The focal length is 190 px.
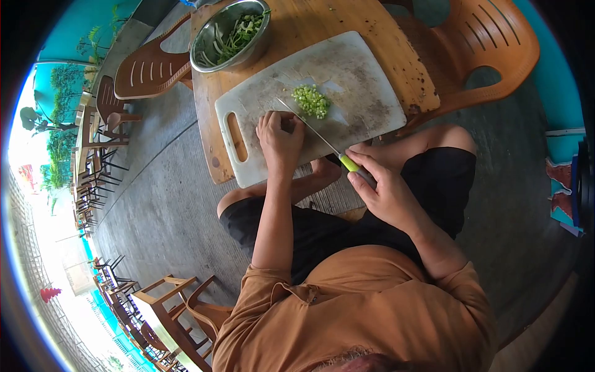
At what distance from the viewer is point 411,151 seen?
44.9 cm

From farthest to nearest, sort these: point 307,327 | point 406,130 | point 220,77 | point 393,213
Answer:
1. point 406,130
2. point 220,77
3. point 393,213
4. point 307,327

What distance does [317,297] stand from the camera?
10.45 inches

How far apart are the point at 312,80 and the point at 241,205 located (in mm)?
372

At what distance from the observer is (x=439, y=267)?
0.864ft

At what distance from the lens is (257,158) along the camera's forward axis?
418mm

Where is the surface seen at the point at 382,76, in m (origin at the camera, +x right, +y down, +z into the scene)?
(0.164, -0.221, 0.314)

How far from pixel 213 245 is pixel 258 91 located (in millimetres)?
1221

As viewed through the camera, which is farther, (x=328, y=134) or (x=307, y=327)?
(x=328, y=134)

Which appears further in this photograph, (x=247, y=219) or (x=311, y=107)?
(x=247, y=219)

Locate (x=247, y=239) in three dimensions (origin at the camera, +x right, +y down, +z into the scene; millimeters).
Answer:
(-148, 148, 492)

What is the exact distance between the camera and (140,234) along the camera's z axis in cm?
167.2

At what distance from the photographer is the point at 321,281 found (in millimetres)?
324

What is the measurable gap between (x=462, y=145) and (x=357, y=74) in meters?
0.276

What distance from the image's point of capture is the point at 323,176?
71.8 centimetres

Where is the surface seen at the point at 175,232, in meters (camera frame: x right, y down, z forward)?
(-1.126, 0.418, 1.393)

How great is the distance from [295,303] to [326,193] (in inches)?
29.65

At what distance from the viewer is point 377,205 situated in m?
0.264

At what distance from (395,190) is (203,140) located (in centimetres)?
48.6

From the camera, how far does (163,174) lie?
1.358 metres

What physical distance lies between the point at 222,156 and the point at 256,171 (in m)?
0.112

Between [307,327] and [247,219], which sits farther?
[247,219]

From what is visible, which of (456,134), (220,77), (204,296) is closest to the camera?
(456,134)
